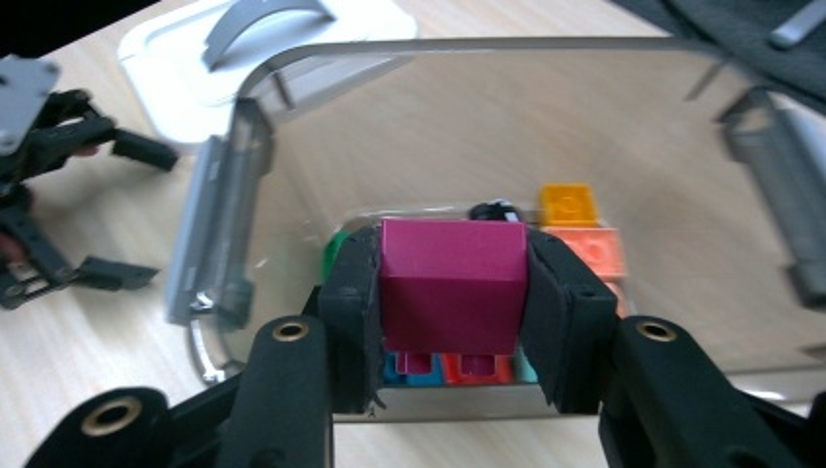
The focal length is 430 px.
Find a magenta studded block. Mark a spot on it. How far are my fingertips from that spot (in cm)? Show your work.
Where the fingertips would meet: pixel (445, 258), depth ~ 11.2 cm
Magenta studded block: pixel (454, 262), depth ~ 9.5 cm
Forward = object depth - fingertip depth = 9.5 - 11.2 = -1.7 cm
Right of the fingertips ~ 0.1 cm
Down from the fingertips ~ 0.0 cm
Distance = sqrt(forward**2 + right**2 + down**2) = sqrt((-1.7)**2 + 0.1**2 + 0.0**2) = 1.7 cm
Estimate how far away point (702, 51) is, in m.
0.197
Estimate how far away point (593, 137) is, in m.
0.252
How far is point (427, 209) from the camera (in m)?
0.307
